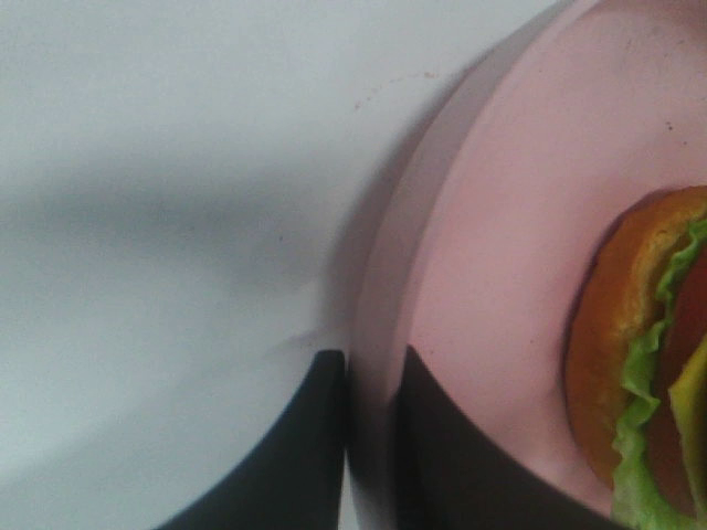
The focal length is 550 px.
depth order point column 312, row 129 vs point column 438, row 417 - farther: point column 312, row 129
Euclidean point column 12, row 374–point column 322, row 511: 3 in
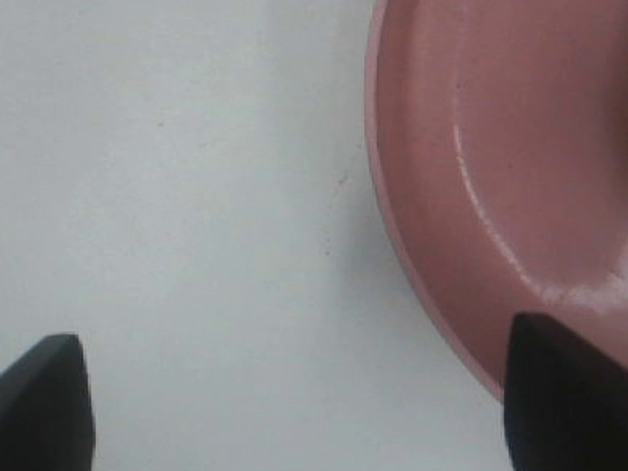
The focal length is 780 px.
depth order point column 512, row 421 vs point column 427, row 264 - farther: point column 427, row 264
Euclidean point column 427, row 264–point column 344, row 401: 2 in
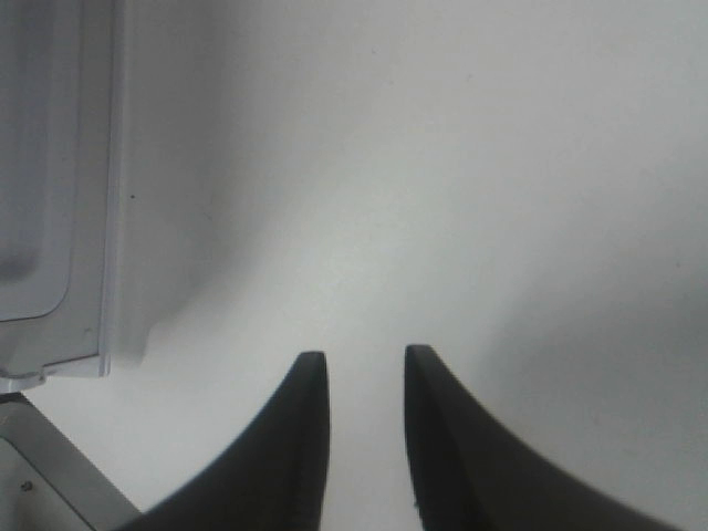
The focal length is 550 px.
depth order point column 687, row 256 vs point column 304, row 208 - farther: point column 304, row 208
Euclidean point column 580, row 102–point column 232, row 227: 6 in
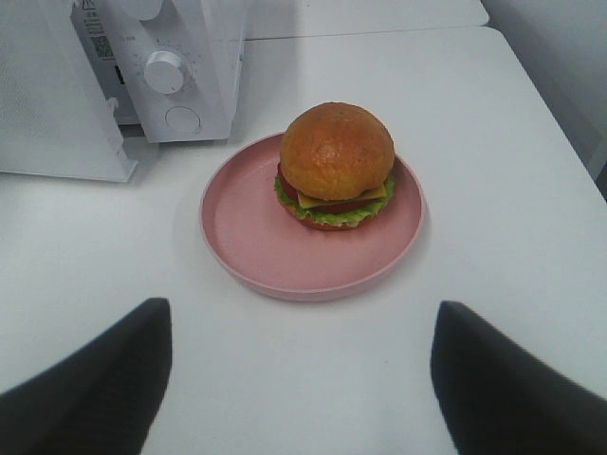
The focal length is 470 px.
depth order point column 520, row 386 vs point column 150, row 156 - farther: point column 150, row 156
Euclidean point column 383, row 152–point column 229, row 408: 9 in
